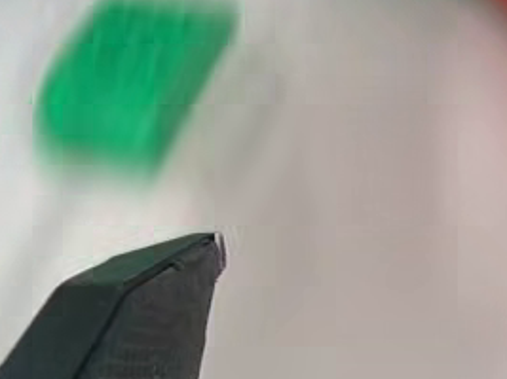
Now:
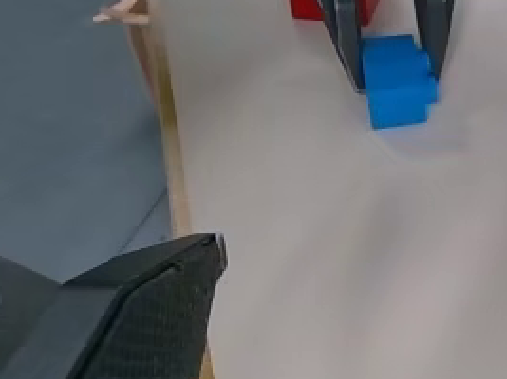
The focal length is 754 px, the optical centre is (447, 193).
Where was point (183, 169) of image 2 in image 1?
out of view
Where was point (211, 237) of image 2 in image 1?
on the gripper
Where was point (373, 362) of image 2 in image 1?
out of view
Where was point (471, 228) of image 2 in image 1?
hidden
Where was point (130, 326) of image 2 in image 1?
on the gripper
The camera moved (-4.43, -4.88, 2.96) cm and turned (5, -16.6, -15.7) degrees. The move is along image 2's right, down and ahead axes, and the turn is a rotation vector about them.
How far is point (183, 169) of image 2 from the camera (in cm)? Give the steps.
Match in image 1: out of view, so can't triangulate
Depth by eye ≈ 24.3 cm
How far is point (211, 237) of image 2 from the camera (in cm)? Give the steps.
Match in image 1: it moves with the camera, so can't triangulate
Depth by eye ≈ 9.9 cm
